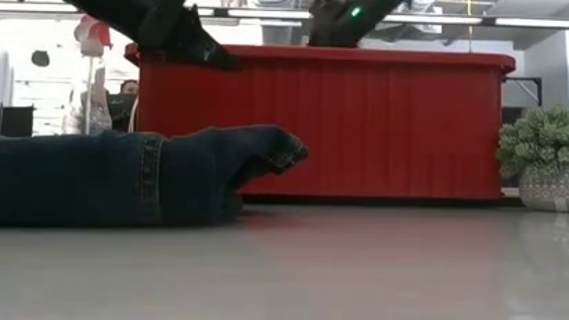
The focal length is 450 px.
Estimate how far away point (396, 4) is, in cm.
73.8
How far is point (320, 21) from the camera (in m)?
0.69
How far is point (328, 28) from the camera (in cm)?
68.6
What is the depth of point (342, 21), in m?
0.75
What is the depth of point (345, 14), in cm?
75.0
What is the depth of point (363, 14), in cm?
73.7
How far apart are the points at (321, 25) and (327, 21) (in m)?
0.01
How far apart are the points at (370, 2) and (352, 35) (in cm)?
5.9
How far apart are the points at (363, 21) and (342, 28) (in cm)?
3.5
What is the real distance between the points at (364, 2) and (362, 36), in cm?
5.6
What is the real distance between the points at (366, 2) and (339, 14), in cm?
4.8
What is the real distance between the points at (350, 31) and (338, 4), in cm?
5.4
